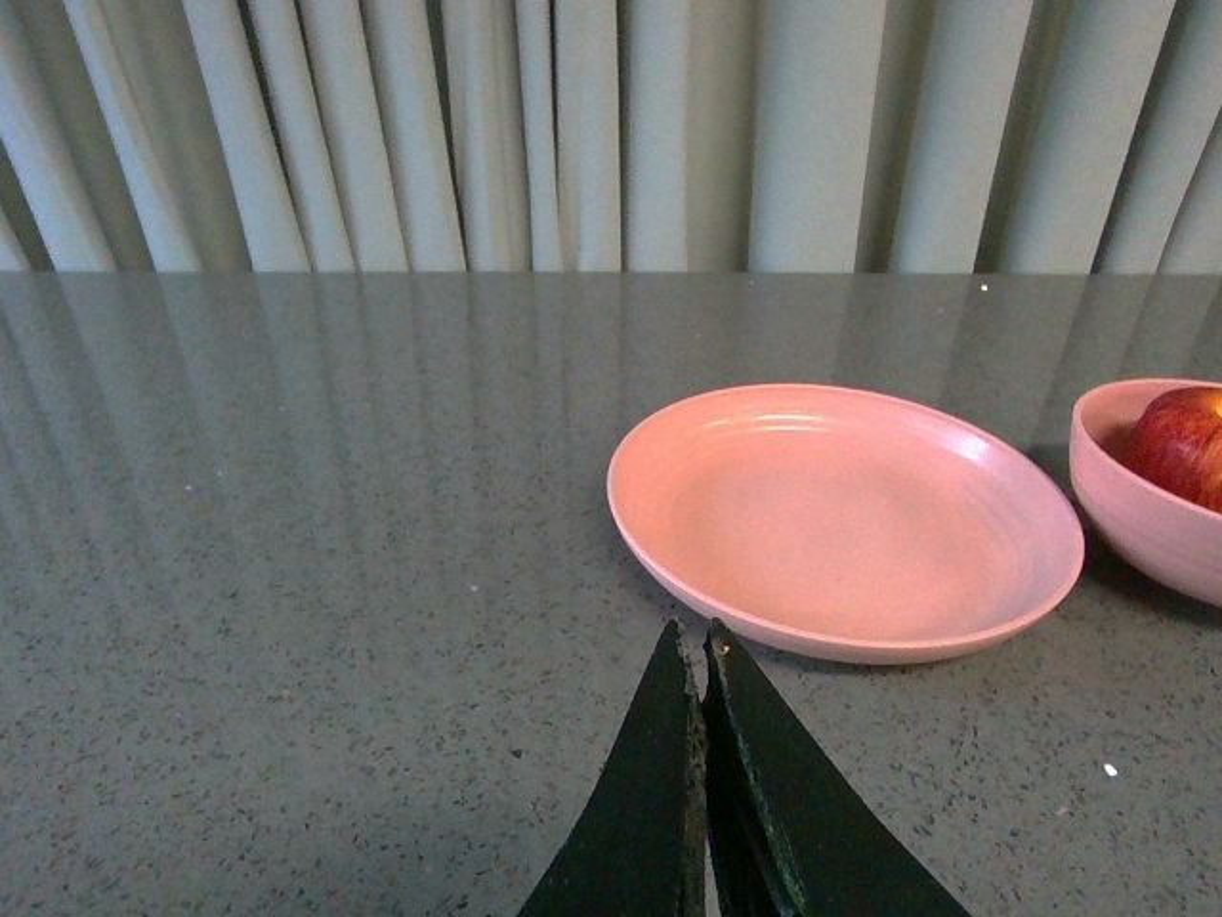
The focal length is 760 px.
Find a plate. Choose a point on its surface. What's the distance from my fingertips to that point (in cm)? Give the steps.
Where the fingertips would meet: pixel (678, 629), depth ~ 10.2 cm
Plate: pixel (846, 524), depth ~ 34.3 cm
Ahead = object depth - fingertip depth = 34.3 - 10.2 = 24.1 cm
Right of the fingertips ~ 9.7 cm
Down from the fingertips ~ 0.3 cm
Straight-line distance = sqrt(ahead**2 + right**2 + down**2) = sqrt(24.1**2 + 9.7**2 + 0.3**2) = 26.0 cm
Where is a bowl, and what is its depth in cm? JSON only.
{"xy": [1169, 535], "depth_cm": 27.2}
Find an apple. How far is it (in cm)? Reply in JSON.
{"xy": [1173, 449], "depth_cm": 30.5}
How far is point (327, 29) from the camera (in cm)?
56.8
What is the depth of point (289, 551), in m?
0.334
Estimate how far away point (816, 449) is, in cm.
39.6
